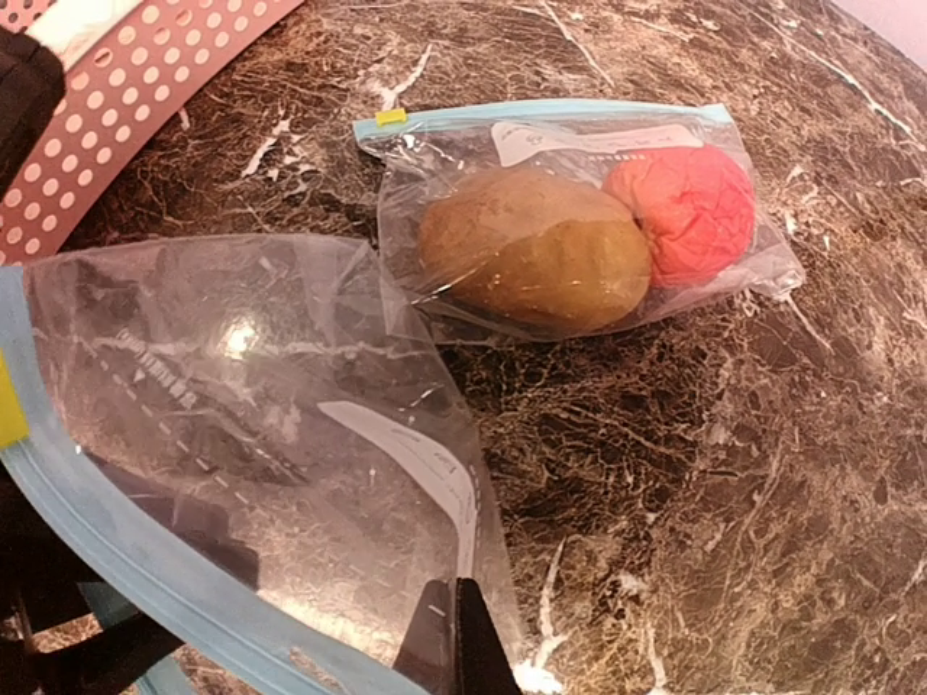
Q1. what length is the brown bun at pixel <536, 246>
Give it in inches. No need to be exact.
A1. Estimated 3 inches.

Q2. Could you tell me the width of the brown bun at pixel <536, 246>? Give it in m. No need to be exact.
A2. That'd be about 0.05 metres.

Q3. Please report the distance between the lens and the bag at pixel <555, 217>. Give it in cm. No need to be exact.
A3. The camera is 16 centimetres from the bag at pixel <555, 217>.

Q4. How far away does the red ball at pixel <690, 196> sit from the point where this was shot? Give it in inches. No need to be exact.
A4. Roughly 6 inches.

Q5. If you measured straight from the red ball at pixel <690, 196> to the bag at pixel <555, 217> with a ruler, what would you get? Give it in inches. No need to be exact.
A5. About 2 inches apart.

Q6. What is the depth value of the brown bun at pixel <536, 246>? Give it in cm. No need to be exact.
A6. I'd estimate 16 centimetres.

